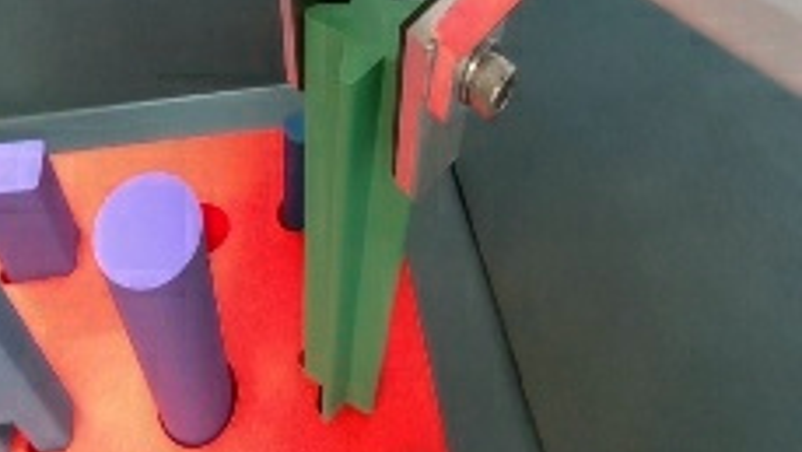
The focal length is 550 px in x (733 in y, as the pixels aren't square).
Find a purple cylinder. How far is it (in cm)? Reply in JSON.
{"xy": [148, 240], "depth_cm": 16.4}
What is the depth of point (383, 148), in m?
0.155
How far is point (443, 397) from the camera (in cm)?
30.8
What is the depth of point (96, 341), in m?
0.255
